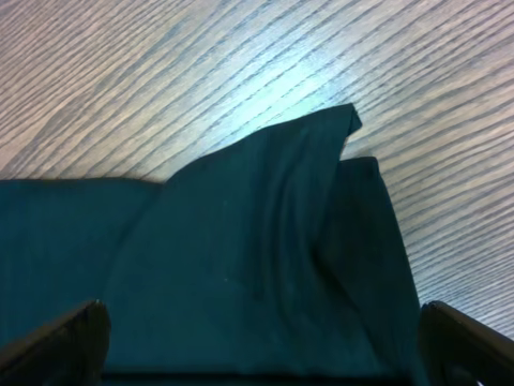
left or right for the garment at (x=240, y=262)

Left.

Tell me whether the jaws would still fall short of the garment once pushed 60 mm along their axis. (Y/N)

Y.

